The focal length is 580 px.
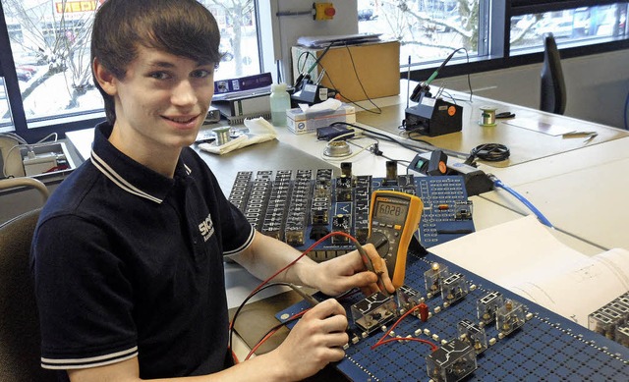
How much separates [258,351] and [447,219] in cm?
59

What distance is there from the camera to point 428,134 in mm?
2184

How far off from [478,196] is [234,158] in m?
0.85

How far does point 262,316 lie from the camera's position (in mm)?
1086

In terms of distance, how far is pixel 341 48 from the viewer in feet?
8.75

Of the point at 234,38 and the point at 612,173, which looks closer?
the point at 612,173

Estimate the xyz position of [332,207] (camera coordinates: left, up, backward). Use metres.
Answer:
(-0.04, -0.04, -1.36)

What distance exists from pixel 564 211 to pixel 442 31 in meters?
2.53

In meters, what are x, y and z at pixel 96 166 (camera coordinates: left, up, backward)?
(0.34, 0.04, -0.91)

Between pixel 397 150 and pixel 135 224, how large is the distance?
1284 mm

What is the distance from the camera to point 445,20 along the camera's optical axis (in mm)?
3734

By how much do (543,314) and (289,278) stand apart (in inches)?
19.4

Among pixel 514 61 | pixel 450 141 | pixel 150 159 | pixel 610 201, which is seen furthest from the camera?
pixel 514 61

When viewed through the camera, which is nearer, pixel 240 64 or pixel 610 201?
pixel 610 201

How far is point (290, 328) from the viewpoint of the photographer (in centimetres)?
101

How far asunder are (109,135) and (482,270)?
2.45 feet

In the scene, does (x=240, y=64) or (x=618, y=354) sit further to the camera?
(x=240, y=64)

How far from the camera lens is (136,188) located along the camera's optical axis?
0.92m

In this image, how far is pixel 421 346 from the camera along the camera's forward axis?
0.86 meters

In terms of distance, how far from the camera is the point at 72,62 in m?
2.76

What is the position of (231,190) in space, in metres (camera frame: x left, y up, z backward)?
(0.22, 0.00, -1.55)

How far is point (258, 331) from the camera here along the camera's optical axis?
1042mm

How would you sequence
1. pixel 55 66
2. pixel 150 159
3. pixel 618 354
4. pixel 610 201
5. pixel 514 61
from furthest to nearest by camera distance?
pixel 514 61 → pixel 55 66 → pixel 610 201 → pixel 150 159 → pixel 618 354
